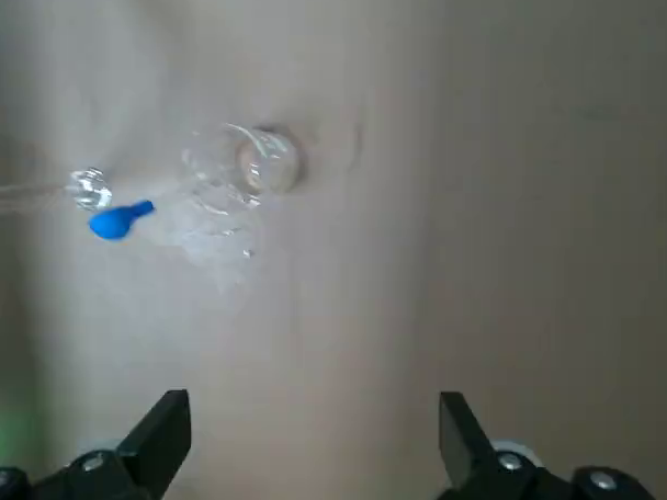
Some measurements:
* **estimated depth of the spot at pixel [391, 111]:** 50 centimetres.
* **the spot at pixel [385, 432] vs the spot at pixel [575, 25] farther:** The spot at pixel [385, 432].
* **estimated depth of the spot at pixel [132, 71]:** 55 centimetres.
